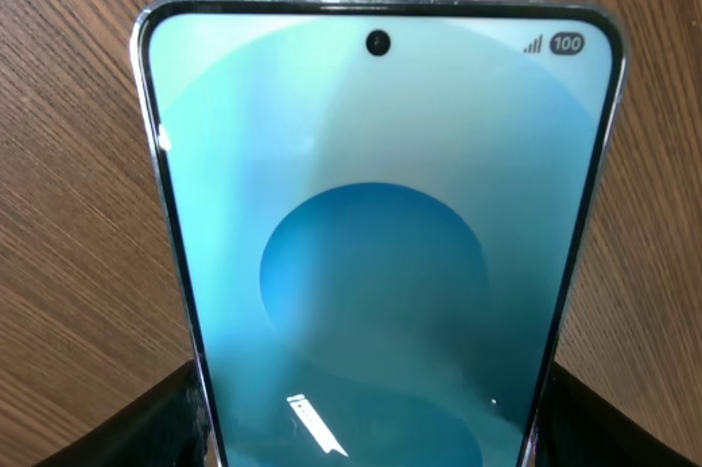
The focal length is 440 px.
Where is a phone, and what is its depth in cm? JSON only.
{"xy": [377, 127], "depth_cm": 6.6}
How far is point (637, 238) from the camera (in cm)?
16.8
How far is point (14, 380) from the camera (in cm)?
17.5
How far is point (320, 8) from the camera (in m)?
0.060
